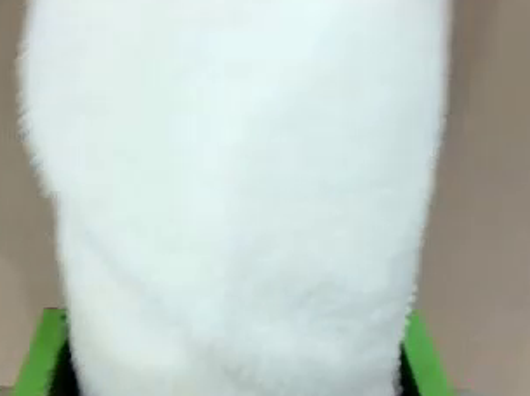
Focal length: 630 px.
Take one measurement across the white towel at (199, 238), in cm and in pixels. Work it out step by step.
Actual span ≈ 5.9 cm
Edges: (58, 238), (421, 238)
Span in pixels = 421 - 58 = 363 px
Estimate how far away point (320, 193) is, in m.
0.087
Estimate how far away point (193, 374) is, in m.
0.099
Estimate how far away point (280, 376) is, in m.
0.098
